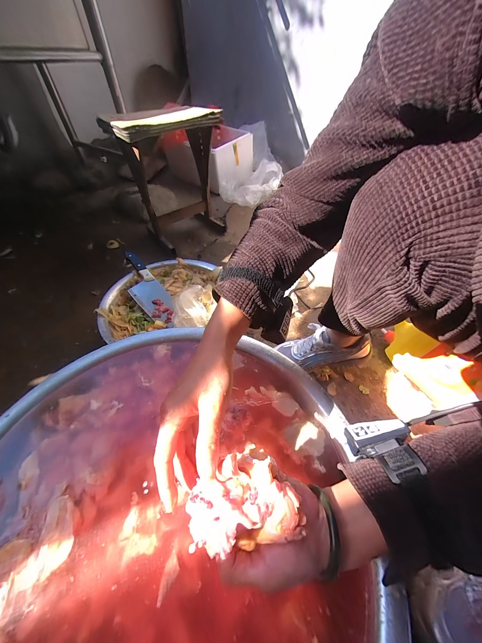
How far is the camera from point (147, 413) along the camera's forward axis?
365mm

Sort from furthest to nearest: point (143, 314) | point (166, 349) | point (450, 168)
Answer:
point (143, 314)
point (166, 349)
point (450, 168)

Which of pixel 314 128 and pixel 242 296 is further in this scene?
pixel 314 128

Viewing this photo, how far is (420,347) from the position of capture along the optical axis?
51.7 centimetres

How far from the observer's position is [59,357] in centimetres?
61.4

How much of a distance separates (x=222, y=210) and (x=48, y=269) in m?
0.836

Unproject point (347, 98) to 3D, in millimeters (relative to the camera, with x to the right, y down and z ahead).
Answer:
(93, -195, 197)

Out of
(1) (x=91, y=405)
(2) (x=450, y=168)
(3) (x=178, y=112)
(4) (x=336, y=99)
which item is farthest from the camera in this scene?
(4) (x=336, y=99)

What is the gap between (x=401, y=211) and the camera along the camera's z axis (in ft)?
0.599

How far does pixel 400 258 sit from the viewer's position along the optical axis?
0.651ft

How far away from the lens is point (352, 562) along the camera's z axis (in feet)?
0.666

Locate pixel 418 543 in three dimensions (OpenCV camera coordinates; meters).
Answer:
(0.150, 0.187, 0.190)

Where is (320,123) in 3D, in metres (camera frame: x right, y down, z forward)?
(0.474, -1.171, 1.339)

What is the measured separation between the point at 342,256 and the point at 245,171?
1.426 m

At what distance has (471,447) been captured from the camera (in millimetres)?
213

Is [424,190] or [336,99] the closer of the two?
[424,190]

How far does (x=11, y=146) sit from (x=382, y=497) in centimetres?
171.4

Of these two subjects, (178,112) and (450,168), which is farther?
(178,112)

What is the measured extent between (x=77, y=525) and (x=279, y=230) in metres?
0.439

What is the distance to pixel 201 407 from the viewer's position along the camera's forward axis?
0.690ft

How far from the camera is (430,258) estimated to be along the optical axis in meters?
0.191

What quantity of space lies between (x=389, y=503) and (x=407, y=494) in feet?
0.066

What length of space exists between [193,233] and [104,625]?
43.18 inches
